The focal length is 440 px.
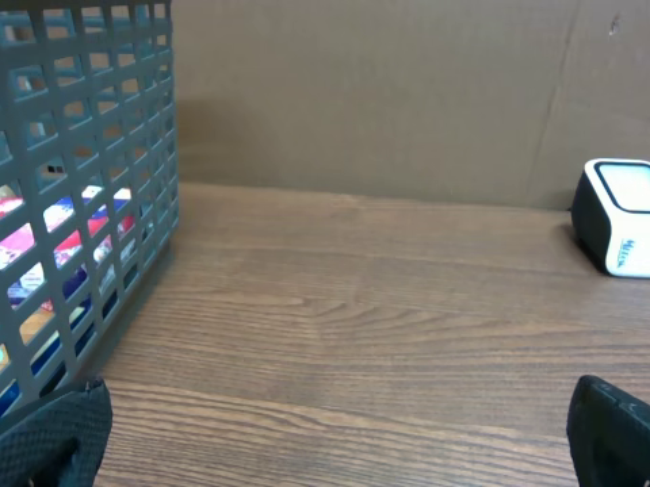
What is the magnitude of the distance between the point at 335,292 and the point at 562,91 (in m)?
0.38

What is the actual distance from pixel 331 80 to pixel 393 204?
183mm

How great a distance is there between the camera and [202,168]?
26.20 inches

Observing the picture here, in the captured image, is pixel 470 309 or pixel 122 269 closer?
pixel 122 269

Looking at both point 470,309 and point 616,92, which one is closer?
point 470,309

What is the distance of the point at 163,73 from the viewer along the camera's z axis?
0.39 m

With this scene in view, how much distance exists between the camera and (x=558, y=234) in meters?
0.53

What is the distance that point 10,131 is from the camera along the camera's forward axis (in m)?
0.20

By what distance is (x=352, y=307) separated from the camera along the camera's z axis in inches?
15.85

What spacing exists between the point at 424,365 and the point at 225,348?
6.24 inches

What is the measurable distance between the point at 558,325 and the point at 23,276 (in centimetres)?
39.8

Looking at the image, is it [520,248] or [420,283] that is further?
[520,248]

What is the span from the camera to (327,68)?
0.56m

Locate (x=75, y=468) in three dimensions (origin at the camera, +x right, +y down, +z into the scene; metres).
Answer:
(-0.048, 0.044, 0.085)

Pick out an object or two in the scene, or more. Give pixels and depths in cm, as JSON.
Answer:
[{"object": "basket wall", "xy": [33, 203], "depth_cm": 21.8}, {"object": "scanner", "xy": [635, 218], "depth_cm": 43.0}]

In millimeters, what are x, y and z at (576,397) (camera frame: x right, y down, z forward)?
(50, 30, 86)

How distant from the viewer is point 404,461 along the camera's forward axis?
26.8 centimetres

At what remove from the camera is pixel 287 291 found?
0.43 meters
